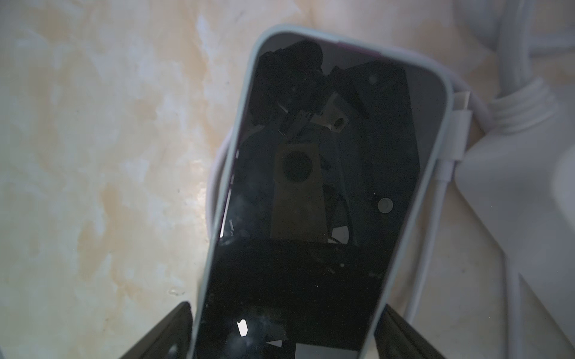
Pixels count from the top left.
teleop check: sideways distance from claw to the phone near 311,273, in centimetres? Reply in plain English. In the left-right direction, the phone near 311,273 is displaced from the claw by 1.0 centimetres to the right.
